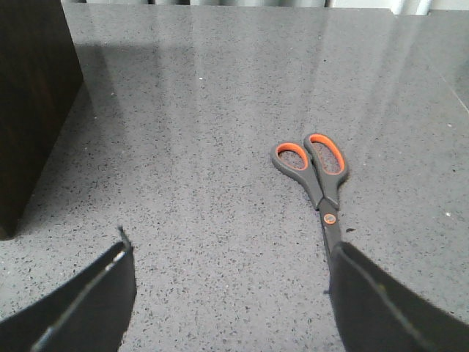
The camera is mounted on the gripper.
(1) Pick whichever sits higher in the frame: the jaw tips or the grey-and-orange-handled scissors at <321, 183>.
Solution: the grey-and-orange-handled scissors at <321, 183>
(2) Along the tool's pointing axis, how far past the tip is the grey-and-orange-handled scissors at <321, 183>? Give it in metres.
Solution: roughly 0.230 metres
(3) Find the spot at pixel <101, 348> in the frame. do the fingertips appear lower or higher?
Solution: higher
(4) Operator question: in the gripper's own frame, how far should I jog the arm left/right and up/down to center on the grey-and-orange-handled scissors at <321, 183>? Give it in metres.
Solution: right: 0.087 metres; down: 0.069 metres
